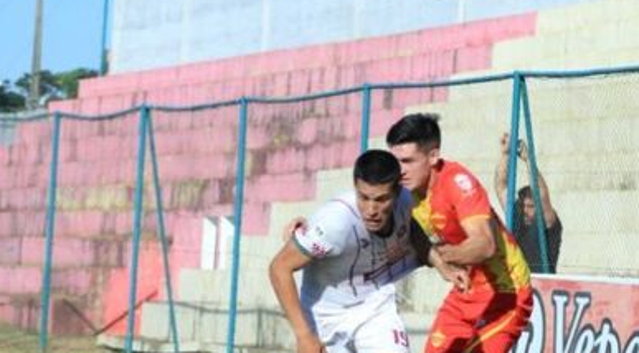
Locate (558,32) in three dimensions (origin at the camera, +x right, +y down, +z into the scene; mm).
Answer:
(2606, -1572, 22604)

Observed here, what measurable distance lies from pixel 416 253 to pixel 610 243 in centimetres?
816

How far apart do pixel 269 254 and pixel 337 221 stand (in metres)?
13.0

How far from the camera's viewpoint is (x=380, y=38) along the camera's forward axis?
88.4 feet

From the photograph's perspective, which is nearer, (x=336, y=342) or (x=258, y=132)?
(x=336, y=342)

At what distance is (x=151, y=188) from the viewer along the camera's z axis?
27095 mm

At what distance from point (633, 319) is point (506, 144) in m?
2.06

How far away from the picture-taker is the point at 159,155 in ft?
88.6

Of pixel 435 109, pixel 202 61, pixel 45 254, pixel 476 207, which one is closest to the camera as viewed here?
pixel 476 207

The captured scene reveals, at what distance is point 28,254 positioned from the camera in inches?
1165

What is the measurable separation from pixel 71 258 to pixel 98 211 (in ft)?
3.03

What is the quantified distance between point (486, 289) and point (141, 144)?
1416 centimetres

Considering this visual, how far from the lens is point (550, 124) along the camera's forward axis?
18967 millimetres

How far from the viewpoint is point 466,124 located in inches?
832

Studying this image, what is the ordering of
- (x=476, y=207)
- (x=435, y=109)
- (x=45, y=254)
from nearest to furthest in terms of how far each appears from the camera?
(x=476, y=207) < (x=435, y=109) < (x=45, y=254)

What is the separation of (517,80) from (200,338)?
7355 millimetres

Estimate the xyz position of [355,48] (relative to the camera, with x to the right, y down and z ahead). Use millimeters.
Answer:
(479, -1686, 27370)

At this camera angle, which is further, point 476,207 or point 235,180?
point 235,180

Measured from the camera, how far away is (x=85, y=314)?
28.2 m

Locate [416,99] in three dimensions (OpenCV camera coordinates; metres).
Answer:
(1.07, -0.84, 22.76)

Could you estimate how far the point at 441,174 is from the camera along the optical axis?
34.5 feet

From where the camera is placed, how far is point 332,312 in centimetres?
1038

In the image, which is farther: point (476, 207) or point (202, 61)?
point (202, 61)
